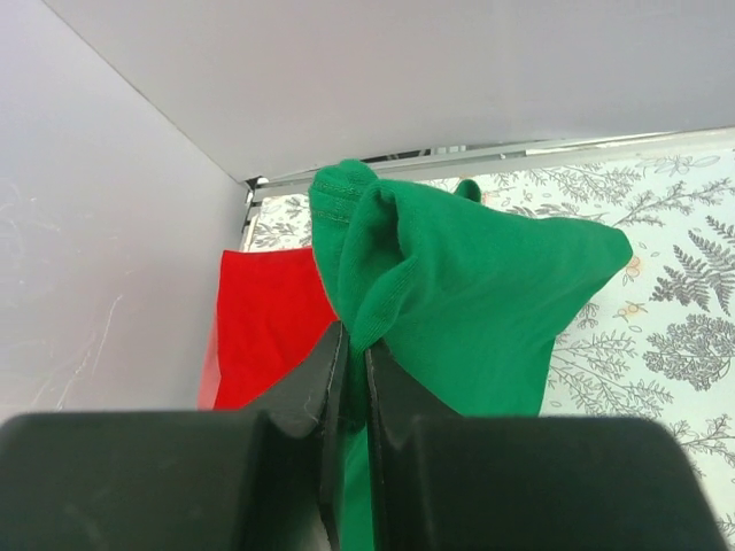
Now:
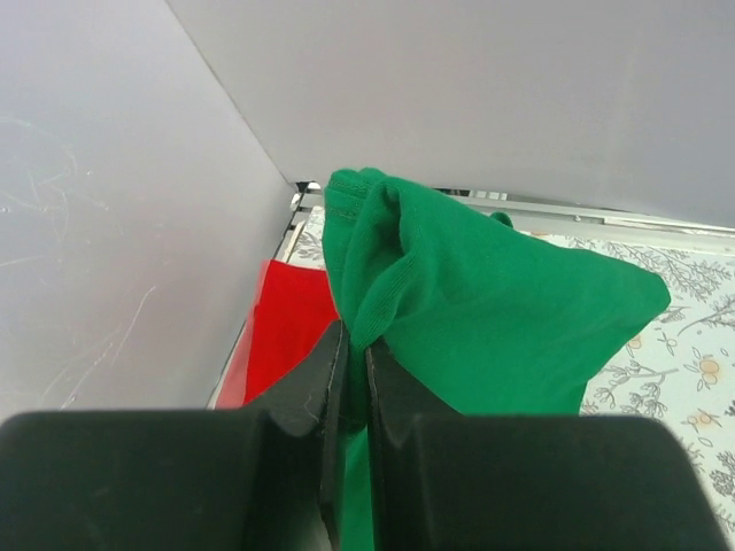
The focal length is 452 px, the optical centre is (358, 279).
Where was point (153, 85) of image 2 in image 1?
[80, 111]
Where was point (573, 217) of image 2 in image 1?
[498, 156]
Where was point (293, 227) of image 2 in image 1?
[249, 222]
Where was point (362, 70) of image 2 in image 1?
[267, 59]
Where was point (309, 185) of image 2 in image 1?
[258, 181]
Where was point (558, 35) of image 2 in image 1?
out of view
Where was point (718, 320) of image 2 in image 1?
[634, 219]
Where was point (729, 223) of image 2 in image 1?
[635, 129]
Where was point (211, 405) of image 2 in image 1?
[202, 399]
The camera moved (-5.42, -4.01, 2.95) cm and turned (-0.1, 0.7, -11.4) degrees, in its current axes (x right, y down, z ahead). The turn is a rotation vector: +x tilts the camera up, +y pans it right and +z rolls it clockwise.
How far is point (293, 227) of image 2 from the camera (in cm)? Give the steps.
In image 1: (249, 222)
Lens distortion: small
With the camera's turn undone = (249, 222) rotated by (0.1, -0.7, 11.4) degrees = (257, 200)
Shift in x = 257 - 293 = -36 px
Pixels from centre = 257 - 358 = -101 px
Depth = (focal length * move right - pixels from centre * move ahead) / shift = (452 * (-5.42) - (-101) * 2.95) / (-36) = (-2449.84 - (-297.95)) / (-36) = -2151.89 / (-36) = 59.8 cm
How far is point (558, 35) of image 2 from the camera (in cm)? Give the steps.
In image 1: out of view, so can't triangulate
Depth by eye ~ 32.0 cm
